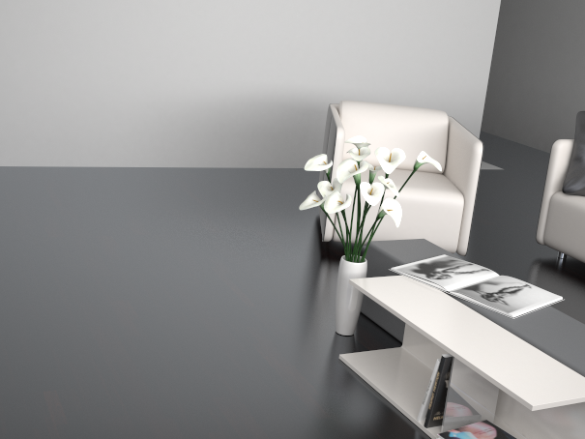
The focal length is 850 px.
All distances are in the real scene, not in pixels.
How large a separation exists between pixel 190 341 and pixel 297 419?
0.64m

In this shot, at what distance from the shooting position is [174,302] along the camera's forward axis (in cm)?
357

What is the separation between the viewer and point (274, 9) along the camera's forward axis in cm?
591

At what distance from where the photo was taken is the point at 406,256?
3472 mm

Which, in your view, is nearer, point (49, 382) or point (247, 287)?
point (49, 382)

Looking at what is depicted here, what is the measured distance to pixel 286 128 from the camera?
20.4 ft

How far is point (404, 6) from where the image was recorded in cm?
633

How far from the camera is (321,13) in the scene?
19.9 feet

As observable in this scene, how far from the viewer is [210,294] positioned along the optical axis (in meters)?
3.70

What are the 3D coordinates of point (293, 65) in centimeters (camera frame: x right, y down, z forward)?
(1, -111, 609)

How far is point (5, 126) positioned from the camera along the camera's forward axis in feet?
17.7

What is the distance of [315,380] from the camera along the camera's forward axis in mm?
3025

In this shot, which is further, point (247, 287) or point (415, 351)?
point (247, 287)

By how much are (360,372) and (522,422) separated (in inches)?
23.5

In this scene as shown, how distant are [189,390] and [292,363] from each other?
0.45 m

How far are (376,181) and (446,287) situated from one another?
4.59 ft

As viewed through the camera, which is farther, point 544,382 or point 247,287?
point 247,287

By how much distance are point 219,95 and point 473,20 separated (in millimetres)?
2171

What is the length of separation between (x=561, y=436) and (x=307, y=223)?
8.23 ft

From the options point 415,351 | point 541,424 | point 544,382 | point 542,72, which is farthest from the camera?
point 542,72

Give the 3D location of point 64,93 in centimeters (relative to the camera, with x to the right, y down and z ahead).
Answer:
(-148, -82, 548)

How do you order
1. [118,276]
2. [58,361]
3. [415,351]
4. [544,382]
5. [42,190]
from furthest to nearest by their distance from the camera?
1. [42,190]
2. [118,276]
3. [415,351]
4. [58,361]
5. [544,382]

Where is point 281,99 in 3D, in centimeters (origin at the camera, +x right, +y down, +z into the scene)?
(-8, -87, 614)
